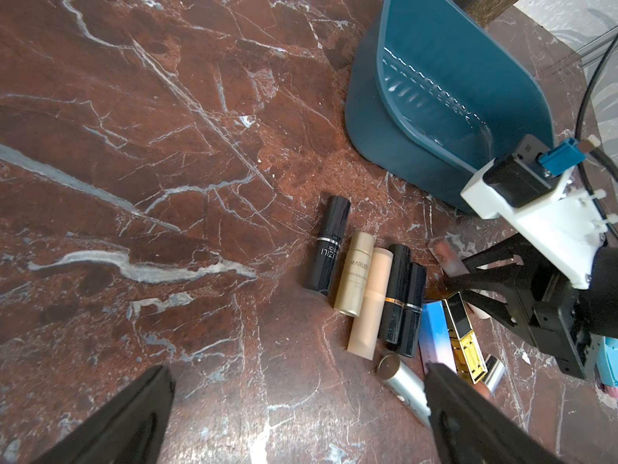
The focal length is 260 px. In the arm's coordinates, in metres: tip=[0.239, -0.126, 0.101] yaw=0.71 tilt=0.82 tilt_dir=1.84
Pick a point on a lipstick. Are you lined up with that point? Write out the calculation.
Lipstick: pixel (338, 207)
Where the gripper would land if lowered vertically: (240, 342)
Error right in the image ≈ 0.071 m
Error up in the image ≈ 0.095 m
Image right, in the arm's axes = (cos(yaw), sin(yaw)) = (cos(0.71), sin(0.71)) = (0.758, 0.652)
Image up, in the arm's axes = (-sin(yaw), cos(yaw)) = (-0.652, 0.758)
Move = error right × image right + error up × image up = 0.071 × (0.758, 0.652) + 0.095 × (-0.652, 0.758) = (-0.008, 0.118) m
New position = tip + move = (0.239, -0.126) + (-0.008, 0.118) = (0.231, -0.008) m
Length of the move = √((-0.008)² + 0.118²) = 0.118 m
Lined up (within 0.02 m)? 0.118 ≥ 0.02, so no
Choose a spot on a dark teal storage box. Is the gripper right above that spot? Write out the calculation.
Dark teal storage box: pixel (446, 102)
Where the gripper would land if lowered vertically: (240, 342)
Error right in the image ≈ 0.245 m
Error up in the image ≈ 0.252 m
Image right, in the arm's axes = (cos(yaw), sin(yaw)) = (cos(0.71), sin(0.71)) = (0.758, 0.652)
Image up, in the arm's axes = (-sin(yaw), cos(yaw)) = (-0.652, 0.758)
Move = error right × image right + error up × image up = 0.245 × (0.758, 0.652) + 0.252 × (-0.652, 0.758) = (0.021, 0.351) m
New position = tip + move = (0.239, -0.126) + (0.021, 0.351) = (0.260, 0.225) m
Length of the move = √(0.021² + 0.351²) = 0.352 m
Lined up (within 0.02 m)? 0.352 ≥ 0.02, so no
